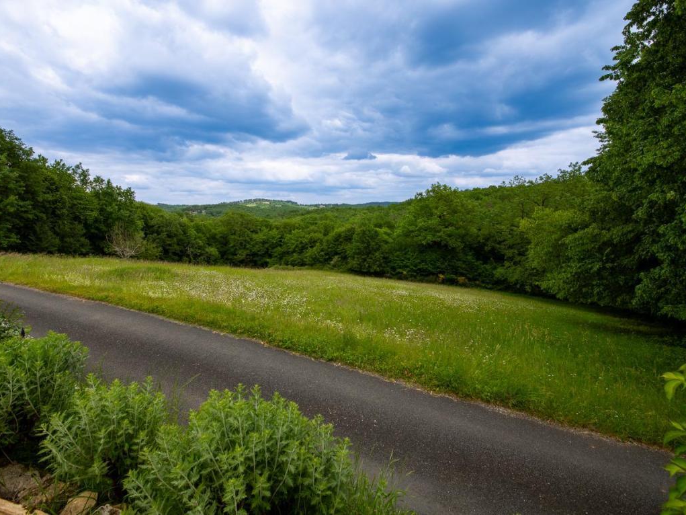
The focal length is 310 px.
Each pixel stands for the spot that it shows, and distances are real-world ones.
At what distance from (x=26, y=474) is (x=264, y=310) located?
845 centimetres

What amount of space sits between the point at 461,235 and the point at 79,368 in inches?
2124

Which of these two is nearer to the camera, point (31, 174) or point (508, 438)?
point (508, 438)

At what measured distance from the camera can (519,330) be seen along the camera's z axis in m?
13.1

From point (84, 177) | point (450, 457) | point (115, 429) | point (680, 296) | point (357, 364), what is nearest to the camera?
point (115, 429)

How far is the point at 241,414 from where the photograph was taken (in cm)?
249

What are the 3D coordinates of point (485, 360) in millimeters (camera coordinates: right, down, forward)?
(3465, 2568, 8253)

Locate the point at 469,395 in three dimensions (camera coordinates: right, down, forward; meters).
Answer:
(2.55, 2.84, 6.78)

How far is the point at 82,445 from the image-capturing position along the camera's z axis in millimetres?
2392

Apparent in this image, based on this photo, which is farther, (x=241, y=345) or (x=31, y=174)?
(x=31, y=174)

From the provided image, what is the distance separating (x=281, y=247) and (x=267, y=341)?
6852 centimetres

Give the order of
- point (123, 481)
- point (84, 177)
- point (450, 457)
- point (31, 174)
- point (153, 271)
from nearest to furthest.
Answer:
point (123, 481) < point (450, 457) < point (153, 271) < point (31, 174) < point (84, 177)

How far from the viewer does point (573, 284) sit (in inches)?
658

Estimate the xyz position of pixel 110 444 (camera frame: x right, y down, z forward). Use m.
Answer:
(-1.91, 1.53, 2.37)

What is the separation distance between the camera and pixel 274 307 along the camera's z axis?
38.7 feet

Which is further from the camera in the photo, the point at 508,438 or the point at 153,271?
the point at 153,271

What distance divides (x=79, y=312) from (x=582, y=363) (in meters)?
15.2

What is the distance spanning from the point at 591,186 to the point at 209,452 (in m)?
24.3

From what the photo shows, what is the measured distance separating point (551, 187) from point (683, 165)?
3913cm

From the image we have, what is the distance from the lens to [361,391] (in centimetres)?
640

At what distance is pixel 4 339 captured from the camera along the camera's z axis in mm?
4970

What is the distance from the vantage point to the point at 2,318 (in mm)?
5575

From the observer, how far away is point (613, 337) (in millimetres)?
15647
